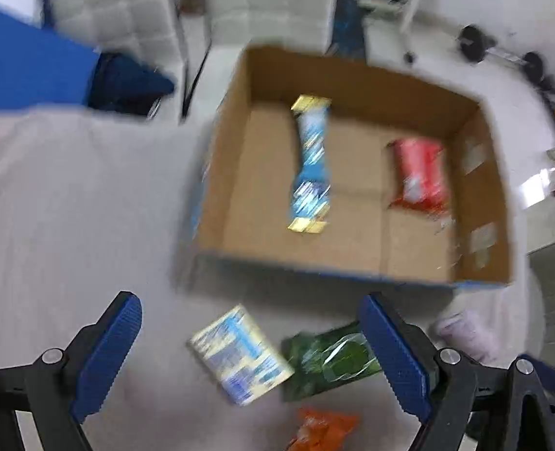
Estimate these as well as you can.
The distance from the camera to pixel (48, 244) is 31.6 cm.
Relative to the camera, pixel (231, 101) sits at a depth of 28.3 cm.
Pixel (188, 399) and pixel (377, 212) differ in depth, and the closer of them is pixel (188, 399).
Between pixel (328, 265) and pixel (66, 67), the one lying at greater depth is pixel (66, 67).
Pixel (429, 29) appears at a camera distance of 162.0 cm.
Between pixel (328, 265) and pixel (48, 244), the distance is 36.5 cm.
